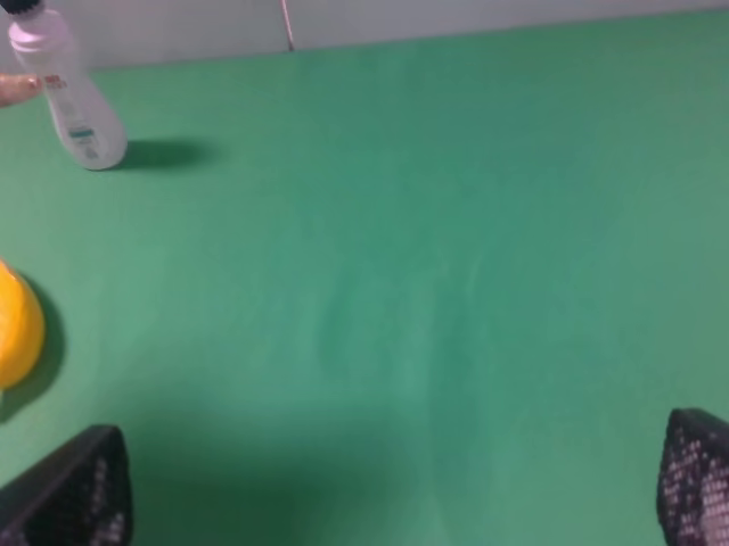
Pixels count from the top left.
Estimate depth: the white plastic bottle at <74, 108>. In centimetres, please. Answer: 53.4 cm.
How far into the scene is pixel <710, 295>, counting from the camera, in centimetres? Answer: 44.2 cm.
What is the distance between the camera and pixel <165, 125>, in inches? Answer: 24.2 in.
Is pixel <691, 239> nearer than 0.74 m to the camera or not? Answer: Yes.
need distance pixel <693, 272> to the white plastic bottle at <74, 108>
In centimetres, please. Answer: 46.3 cm.
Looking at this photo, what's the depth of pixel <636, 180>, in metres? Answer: 0.519 m.
